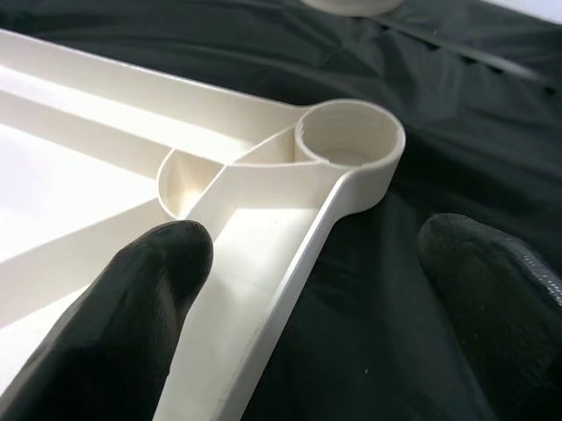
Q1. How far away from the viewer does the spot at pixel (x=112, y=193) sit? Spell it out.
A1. Seven inches.

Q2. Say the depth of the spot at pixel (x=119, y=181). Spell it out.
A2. Seven inches.

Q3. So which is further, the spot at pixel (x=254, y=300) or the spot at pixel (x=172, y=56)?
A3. The spot at pixel (x=172, y=56).

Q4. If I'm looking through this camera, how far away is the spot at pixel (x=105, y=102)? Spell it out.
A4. Eight inches.

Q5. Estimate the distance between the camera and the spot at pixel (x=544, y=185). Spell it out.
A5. Seven inches.

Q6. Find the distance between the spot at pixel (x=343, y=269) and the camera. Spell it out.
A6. Six inches.

